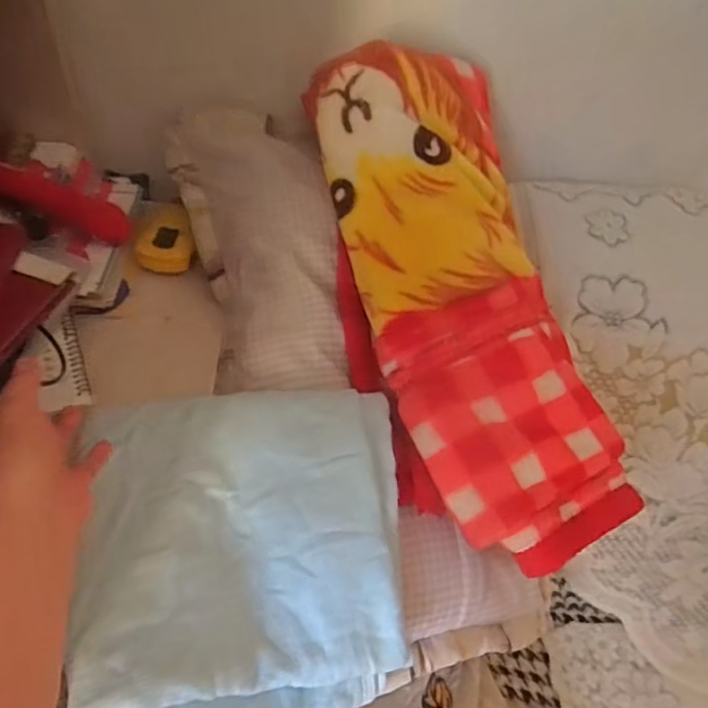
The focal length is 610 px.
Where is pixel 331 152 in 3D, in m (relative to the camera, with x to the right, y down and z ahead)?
(-0.026, -0.225, 0.685)

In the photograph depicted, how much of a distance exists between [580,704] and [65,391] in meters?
0.818

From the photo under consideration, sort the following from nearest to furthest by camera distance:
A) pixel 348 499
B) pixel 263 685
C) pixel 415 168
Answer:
pixel 263 685
pixel 348 499
pixel 415 168

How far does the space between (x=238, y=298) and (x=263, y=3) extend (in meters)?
0.394

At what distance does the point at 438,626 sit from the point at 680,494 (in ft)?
1.505

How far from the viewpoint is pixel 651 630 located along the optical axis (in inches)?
37.14

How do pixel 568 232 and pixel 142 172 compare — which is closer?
pixel 568 232

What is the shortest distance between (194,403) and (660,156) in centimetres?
87.9

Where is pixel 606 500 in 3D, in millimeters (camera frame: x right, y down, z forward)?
(255, 148, 618)

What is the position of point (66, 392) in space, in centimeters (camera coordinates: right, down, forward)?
(-28.5, 3.8, 60.7)

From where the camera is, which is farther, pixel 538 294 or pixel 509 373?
pixel 538 294

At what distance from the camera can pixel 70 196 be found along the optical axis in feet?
2.482

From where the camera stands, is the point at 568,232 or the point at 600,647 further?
the point at 600,647

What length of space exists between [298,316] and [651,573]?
0.682 meters

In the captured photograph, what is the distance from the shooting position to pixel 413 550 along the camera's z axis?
0.610 metres

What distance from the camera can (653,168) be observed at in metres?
1.040

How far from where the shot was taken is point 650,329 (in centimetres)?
80.4

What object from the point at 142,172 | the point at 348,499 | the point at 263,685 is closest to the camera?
the point at 263,685

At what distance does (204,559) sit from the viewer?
0.517 meters

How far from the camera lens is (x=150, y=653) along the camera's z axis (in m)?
0.448

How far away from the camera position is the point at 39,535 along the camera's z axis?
1.075 ft

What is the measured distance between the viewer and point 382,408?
2.016 feet

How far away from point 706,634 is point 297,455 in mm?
823
